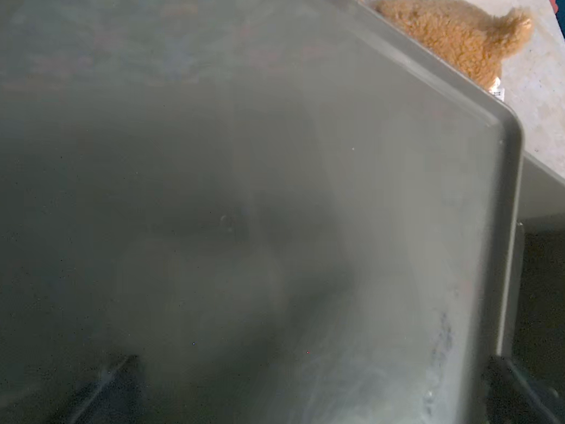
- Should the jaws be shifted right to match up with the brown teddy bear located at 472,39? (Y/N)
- Y
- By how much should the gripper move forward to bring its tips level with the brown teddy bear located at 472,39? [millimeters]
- 248 mm
